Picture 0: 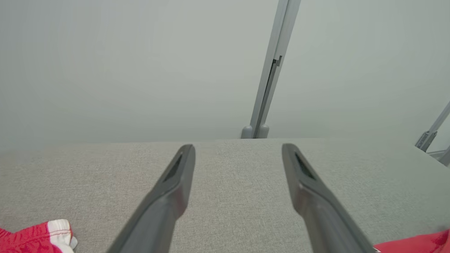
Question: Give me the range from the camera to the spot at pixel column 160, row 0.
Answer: 551 mm

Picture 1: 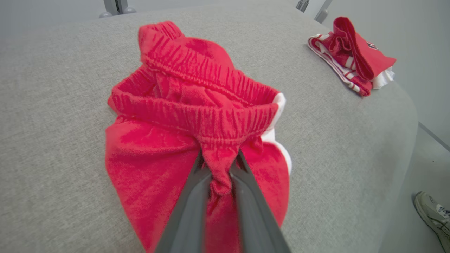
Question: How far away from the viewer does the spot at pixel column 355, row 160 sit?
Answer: 236 mm

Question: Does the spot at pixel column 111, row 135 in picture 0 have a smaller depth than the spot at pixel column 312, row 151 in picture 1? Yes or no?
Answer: no

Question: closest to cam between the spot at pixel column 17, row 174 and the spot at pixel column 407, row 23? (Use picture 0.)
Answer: the spot at pixel column 17, row 174

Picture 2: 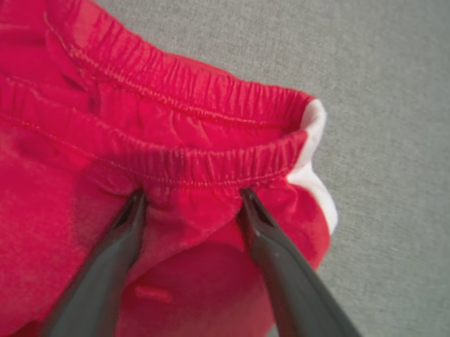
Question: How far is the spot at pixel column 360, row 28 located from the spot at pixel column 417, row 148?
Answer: 86 mm

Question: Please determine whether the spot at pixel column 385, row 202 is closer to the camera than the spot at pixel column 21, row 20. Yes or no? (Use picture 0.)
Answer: yes

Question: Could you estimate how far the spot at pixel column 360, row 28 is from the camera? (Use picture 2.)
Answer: 159 mm

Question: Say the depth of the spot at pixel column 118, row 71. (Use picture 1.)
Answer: 192 mm

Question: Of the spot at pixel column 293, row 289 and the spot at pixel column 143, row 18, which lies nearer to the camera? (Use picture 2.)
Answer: the spot at pixel column 293, row 289

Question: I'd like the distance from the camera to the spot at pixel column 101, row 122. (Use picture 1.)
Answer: 155 mm

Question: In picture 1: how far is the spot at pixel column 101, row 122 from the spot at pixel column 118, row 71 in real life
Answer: 71 mm

